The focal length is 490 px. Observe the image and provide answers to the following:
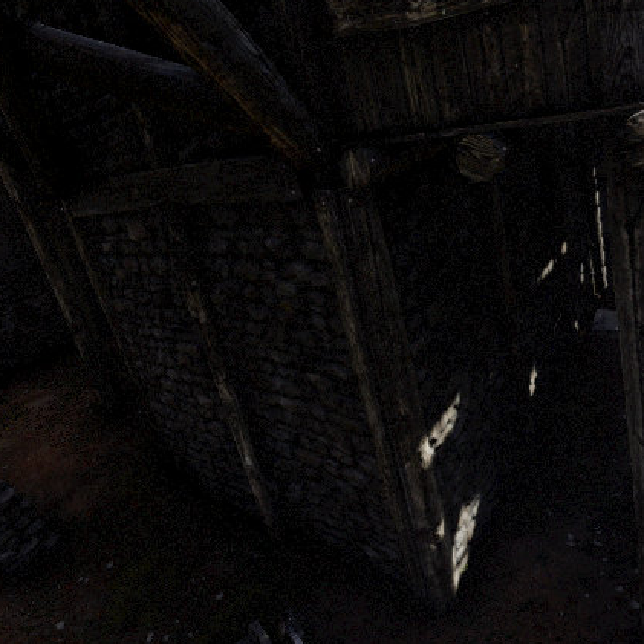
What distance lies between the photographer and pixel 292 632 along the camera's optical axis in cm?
502

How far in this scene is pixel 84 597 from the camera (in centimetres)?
741

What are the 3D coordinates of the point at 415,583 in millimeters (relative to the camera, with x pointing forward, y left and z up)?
(5742, -1088, -2939)

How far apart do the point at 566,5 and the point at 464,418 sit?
169 inches

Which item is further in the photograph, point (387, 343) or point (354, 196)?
point (387, 343)

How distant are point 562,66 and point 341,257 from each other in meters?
2.14

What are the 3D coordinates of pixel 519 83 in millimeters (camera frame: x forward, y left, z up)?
(2908, -1259, 1518)

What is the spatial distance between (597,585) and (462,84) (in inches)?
222

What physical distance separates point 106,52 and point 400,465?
453 centimetres

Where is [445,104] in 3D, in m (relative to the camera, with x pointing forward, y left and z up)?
(3.25, -0.87, 1.52)

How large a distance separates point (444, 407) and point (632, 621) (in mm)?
2939

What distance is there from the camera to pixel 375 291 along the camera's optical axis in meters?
4.24

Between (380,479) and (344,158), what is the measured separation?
3382 millimetres

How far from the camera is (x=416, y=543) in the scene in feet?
17.7

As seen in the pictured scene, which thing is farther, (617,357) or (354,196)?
(617,357)

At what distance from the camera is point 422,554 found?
5.47 meters

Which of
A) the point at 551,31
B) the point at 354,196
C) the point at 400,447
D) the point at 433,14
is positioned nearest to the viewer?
the point at 551,31

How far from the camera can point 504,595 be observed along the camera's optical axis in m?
5.74

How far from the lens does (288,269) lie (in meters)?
4.73

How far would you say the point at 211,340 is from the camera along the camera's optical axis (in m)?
6.13

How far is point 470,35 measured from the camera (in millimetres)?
2941

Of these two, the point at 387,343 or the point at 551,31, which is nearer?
the point at 551,31

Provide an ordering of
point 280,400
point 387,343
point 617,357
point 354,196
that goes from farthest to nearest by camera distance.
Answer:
point 617,357 → point 280,400 → point 387,343 → point 354,196
